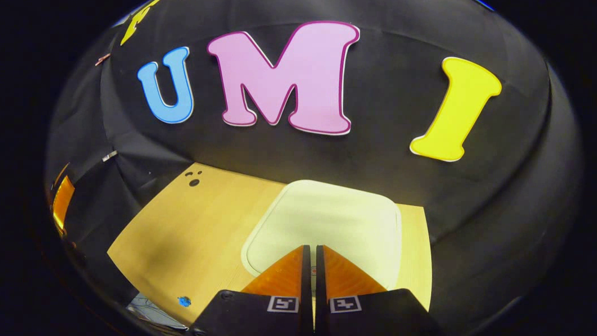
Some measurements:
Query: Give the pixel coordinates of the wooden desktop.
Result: (199, 227)
